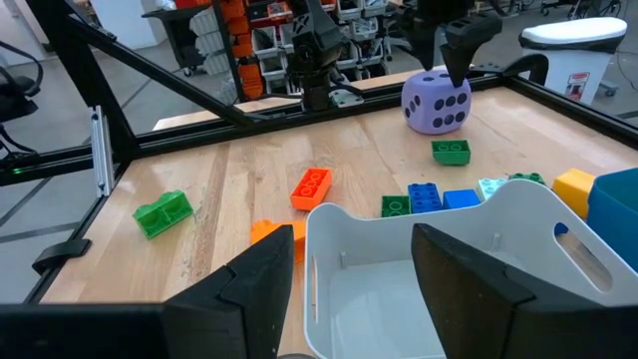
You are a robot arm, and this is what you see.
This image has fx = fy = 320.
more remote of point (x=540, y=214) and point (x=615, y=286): point (x=540, y=214)
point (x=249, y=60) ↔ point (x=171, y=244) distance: 232.3 cm
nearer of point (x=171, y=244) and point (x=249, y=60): point (x=171, y=244)
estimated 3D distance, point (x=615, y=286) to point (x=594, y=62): 203.9 cm
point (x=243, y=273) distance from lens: 6.9 cm
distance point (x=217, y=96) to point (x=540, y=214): 275.9 cm
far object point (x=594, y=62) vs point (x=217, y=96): point (x=217, y=96)
